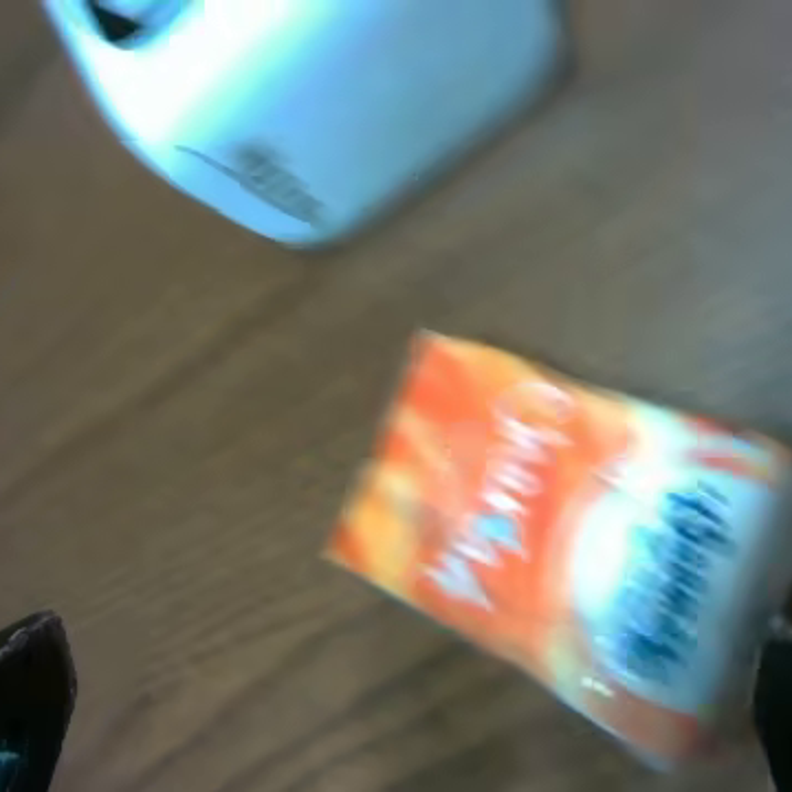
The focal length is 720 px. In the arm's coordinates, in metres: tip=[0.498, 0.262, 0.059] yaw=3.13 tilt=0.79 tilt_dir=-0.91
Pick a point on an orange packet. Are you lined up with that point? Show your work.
Orange packet: pixel (559, 529)
Where the gripper would land if lowered straight down: (503, 625)
Offset right in the image: about 0.010 m
Offset up in the image: about 0.016 m
Image right, in the arm's axes = (cos(yaw), sin(yaw)) = (cos(3.13), sin(3.13)) = (-1.000, 0.012)
Image up, in the arm's axes = (-sin(yaw), cos(yaw)) = (-0.012, -1.000)
Move = offset right * image right + offset up * image up = 0.010 * (-1.000, 0.012) + 0.016 * (-0.012, -1.000) = (-0.010, -0.016) m
Goal = tip + move = (0.498, 0.262) + (-0.010, -0.016) = (0.488, 0.246) m
Distance to move = sqrt((-0.010)^2 + (-0.016)^2) = 0.019 m
Lined up (within 0.02 m)? 0.019 < 0.02, so yes
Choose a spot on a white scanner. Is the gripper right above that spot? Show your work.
White scanner: pixel (306, 89)
Where the gripper would land if lowered straight down: (503, 625)
Offset right in the image: about -0.040 m
Offset up in the image: about 0.107 m
Image right, in the arm's axes = (cos(yaw), sin(yaw)) = (cos(3.13), sin(3.13)) = (-1.000, 0.012)
Image up, in the arm's axes = (-sin(yaw), cos(yaw)) = (-0.012, -1.000)
Move = offset right * image right + offset up * image up = -0.040 * (-1.000, 0.012) + 0.107 * (-0.012, -1.000) = (0.039, -0.107) m
Goal = tip + move = (0.498, 0.262) + (0.039, -0.107) = (0.537, 0.155) m
Distance to move = sqrt(0.039^2 + (-0.107)^2) = 0.114 m
Lined up (within 0.02 m)? 0.114 >= 0.02, so no
